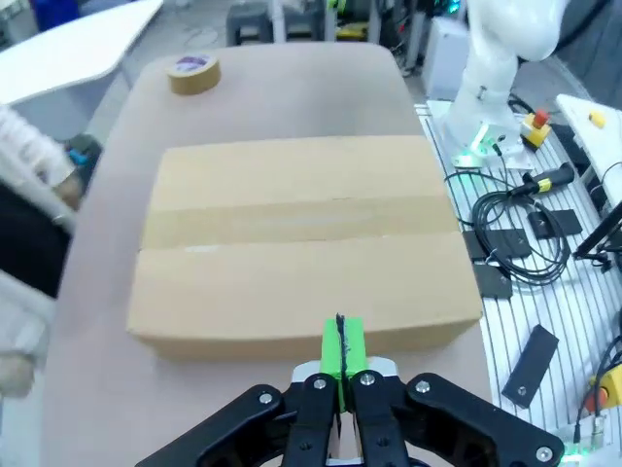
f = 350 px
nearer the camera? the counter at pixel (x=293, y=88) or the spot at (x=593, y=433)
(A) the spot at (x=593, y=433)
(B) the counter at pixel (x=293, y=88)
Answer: (A) the spot at (x=593, y=433)
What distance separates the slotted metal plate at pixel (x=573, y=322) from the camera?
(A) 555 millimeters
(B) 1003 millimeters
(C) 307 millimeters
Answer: (A) 555 millimeters
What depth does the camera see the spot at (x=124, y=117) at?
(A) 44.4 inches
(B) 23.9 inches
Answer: (B) 23.9 inches
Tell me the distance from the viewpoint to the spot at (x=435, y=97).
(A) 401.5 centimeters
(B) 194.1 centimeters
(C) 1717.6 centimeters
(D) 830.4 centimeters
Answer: (B) 194.1 centimeters
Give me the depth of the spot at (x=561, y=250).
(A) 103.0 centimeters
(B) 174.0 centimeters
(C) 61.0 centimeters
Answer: (C) 61.0 centimeters
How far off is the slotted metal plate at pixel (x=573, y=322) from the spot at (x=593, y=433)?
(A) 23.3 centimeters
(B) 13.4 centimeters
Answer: (A) 23.3 centimeters
